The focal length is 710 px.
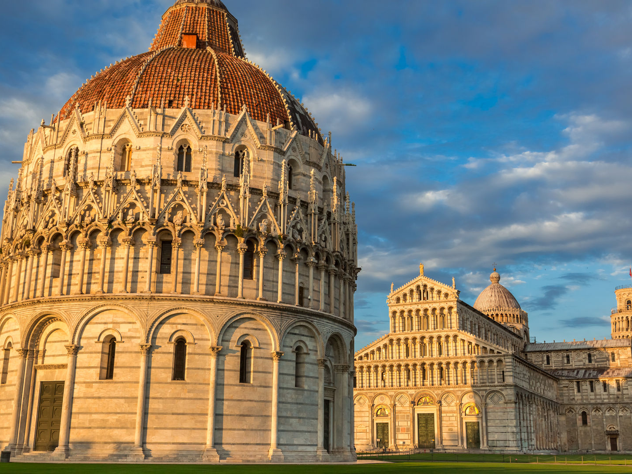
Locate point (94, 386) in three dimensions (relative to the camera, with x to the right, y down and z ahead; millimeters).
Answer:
(-11104, 7475, 35909)

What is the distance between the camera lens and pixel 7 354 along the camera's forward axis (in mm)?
40298

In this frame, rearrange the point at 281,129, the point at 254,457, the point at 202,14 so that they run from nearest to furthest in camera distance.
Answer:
1. the point at 254,457
2. the point at 281,129
3. the point at 202,14

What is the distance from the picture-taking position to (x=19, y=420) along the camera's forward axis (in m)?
37.5

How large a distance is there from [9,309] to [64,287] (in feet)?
15.9

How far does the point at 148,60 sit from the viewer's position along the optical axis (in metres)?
44.5

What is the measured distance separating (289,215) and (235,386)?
1016 cm

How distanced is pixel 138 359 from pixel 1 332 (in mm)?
10601

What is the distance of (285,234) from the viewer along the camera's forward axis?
129ft

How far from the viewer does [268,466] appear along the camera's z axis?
31647 millimetres

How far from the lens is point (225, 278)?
37.7 metres

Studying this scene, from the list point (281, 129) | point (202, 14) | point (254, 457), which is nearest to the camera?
point (254, 457)

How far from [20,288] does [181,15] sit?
22.8m

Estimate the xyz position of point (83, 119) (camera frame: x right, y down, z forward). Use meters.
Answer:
(-13.45, -6.82, 41.44)

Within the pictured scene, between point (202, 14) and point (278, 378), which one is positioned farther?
point (202, 14)

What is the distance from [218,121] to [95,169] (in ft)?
23.9

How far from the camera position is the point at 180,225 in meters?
37.4

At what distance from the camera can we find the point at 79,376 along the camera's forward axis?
36308 mm

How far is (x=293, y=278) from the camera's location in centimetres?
4005

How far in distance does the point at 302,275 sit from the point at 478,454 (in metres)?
45.4

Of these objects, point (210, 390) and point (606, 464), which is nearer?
point (210, 390)

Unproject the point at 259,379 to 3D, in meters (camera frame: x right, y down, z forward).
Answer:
(-2.98, 7.46, 37.25)

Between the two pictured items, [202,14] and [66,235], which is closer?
[66,235]
